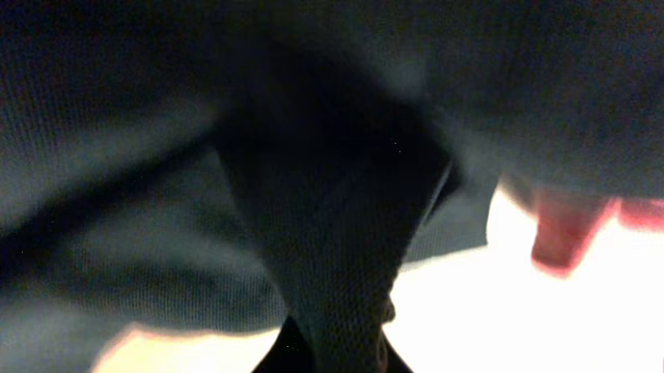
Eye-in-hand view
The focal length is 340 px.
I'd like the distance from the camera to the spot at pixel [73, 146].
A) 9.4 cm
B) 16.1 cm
A)
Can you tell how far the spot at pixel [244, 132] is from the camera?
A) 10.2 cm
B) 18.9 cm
A)
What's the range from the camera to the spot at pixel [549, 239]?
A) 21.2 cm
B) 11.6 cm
B)
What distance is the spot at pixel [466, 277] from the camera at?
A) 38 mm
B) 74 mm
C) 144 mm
C)
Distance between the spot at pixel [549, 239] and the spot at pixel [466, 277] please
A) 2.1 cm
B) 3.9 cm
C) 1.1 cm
B)
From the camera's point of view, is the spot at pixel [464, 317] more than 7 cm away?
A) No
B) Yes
B)
